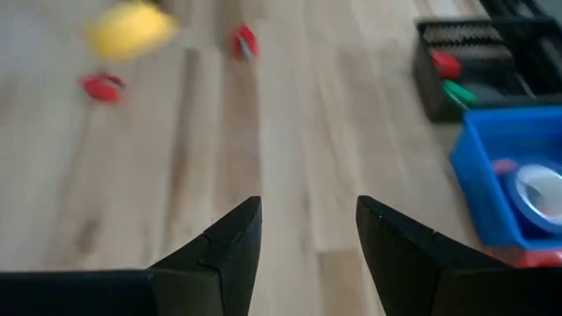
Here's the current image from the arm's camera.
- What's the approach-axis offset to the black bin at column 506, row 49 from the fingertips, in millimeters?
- 257 millimeters
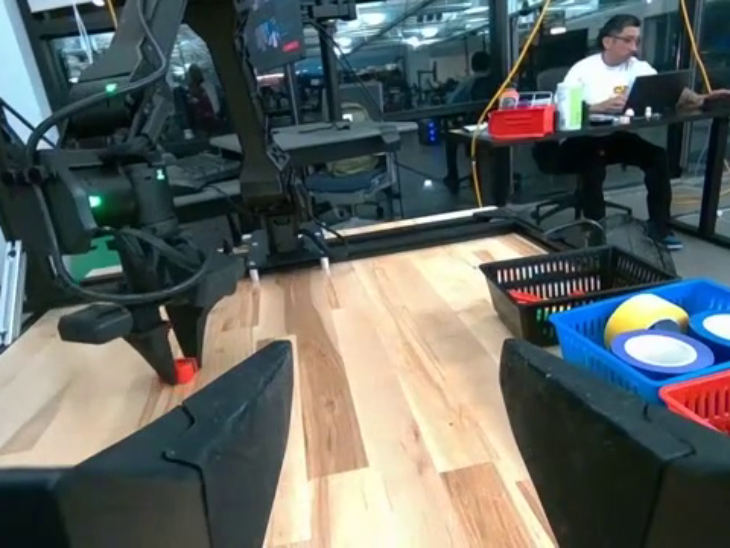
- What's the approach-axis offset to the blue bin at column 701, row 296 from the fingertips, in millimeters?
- 289 millimeters
